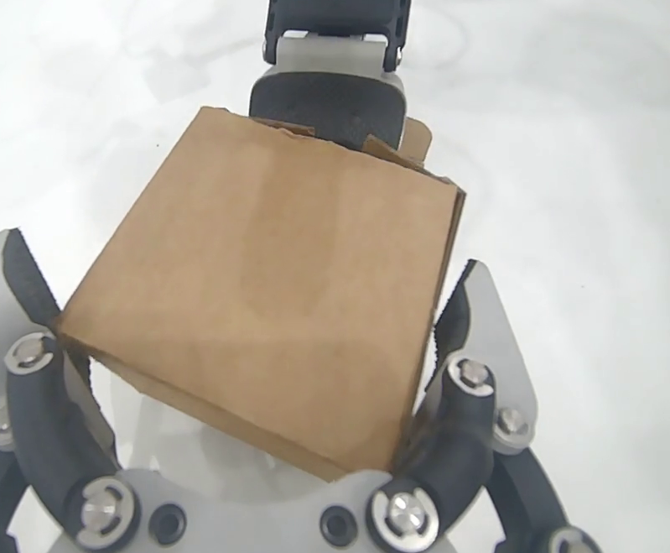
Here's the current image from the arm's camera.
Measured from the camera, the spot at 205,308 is 4 in away.
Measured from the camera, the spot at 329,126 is 6 in away.
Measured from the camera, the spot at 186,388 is 4 in away.
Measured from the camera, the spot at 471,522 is 6 in away.
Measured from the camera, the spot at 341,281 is 4 in away.
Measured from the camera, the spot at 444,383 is 4 in away.
